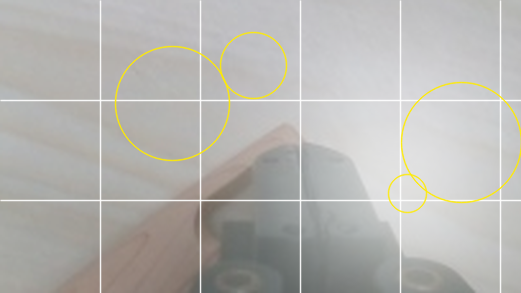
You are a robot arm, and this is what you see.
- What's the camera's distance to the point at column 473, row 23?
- about 130 mm
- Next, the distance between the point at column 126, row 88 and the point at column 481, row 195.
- about 86 mm
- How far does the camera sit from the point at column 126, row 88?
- about 126 mm
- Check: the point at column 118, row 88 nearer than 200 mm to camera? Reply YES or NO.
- YES
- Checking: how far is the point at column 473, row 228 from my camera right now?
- about 130 mm
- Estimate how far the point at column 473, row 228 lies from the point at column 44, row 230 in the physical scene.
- about 99 mm
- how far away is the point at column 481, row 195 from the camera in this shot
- about 130 mm
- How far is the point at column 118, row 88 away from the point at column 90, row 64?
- about 8 mm
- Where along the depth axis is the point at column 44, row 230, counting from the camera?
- about 126 mm
